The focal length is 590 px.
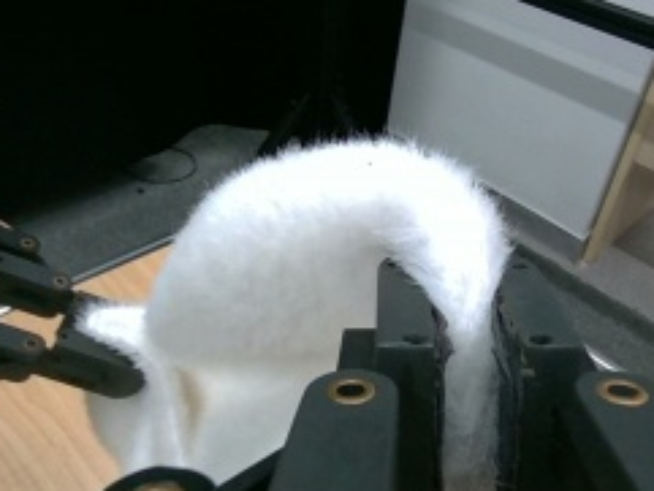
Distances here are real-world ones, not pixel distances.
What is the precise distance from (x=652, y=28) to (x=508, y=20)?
1.862 feet

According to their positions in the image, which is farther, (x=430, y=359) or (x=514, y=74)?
(x=514, y=74)

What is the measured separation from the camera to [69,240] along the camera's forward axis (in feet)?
5.241

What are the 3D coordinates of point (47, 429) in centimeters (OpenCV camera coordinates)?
(-19.1, 12.8, 43.2)

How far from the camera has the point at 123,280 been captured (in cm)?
55.8

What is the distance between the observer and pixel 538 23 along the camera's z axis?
1328 mm

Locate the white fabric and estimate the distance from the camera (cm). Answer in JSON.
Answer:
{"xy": [468, 343], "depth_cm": 9.0}

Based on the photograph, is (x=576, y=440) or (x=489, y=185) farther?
(x=489, y=185)

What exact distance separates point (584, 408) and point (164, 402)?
0.216m

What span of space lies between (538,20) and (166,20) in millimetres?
910

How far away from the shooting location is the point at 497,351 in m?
0.087

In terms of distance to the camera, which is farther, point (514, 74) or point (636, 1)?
point (514, 74)

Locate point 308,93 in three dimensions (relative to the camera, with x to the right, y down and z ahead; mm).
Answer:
(-42, -386, 1527)

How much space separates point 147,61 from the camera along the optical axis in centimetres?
157.8

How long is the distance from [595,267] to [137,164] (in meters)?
1.368

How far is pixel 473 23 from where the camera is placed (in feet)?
4.803

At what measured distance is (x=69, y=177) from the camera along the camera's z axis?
5.370 feet

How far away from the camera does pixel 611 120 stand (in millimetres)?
1279
